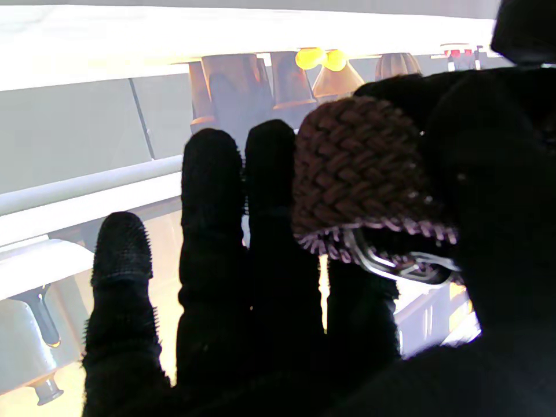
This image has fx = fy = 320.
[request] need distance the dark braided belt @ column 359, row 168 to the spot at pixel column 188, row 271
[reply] approximately 2.3 inches
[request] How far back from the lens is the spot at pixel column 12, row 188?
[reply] approximately 11.0 inches
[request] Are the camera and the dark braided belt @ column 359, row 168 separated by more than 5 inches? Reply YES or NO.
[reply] NO
